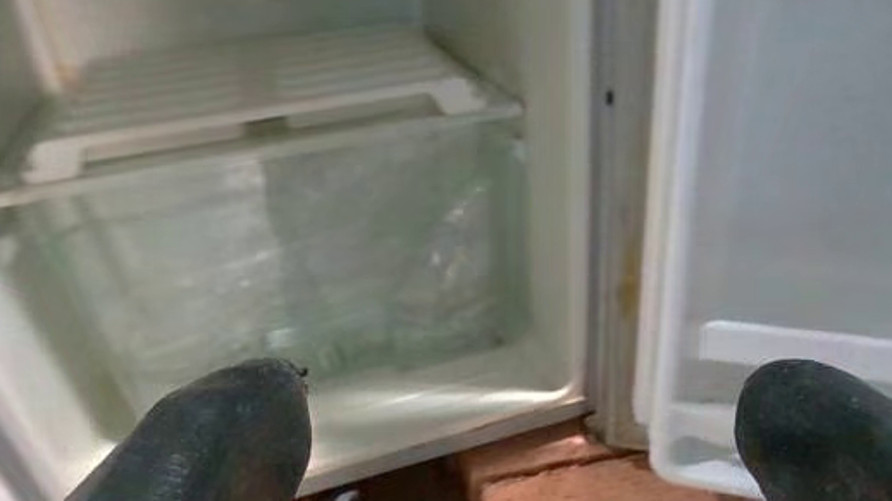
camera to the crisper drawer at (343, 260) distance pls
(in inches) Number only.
22.3

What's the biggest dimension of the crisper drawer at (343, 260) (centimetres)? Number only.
34.6

